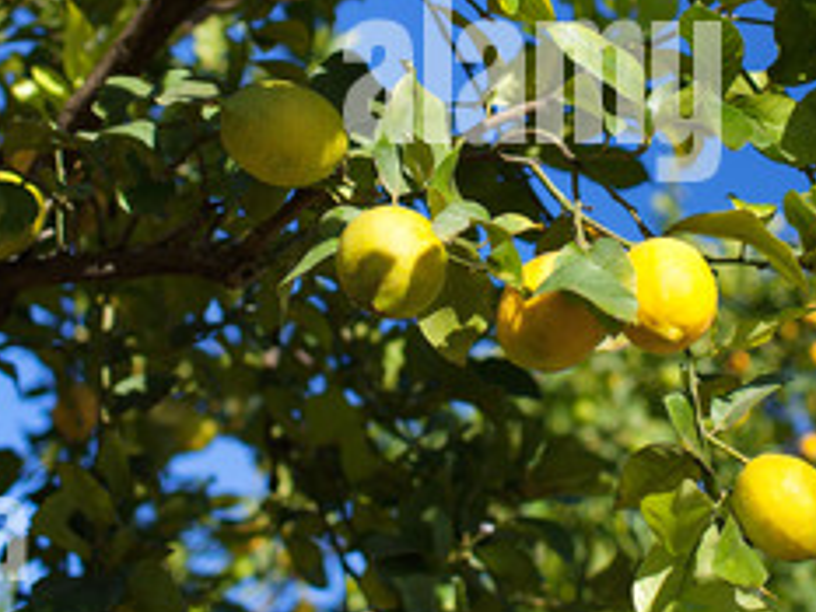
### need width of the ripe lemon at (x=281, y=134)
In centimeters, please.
About 6 cm.

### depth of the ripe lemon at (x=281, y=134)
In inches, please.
About 43 in.

